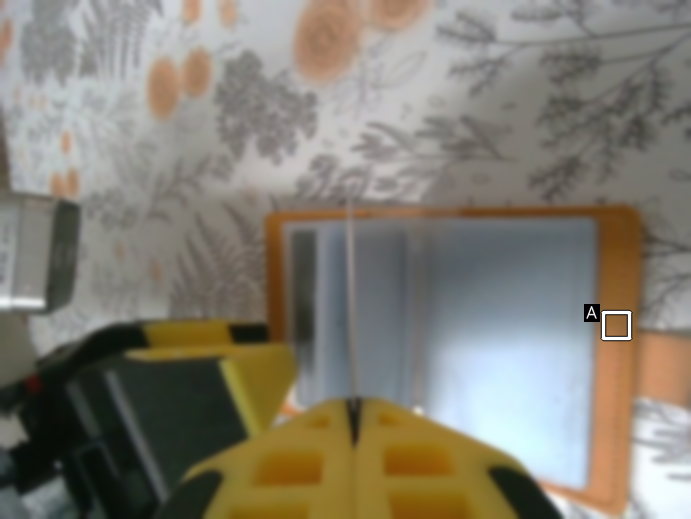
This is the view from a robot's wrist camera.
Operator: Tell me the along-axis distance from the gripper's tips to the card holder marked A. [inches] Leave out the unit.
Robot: 1.8
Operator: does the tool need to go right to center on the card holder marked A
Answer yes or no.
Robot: yes
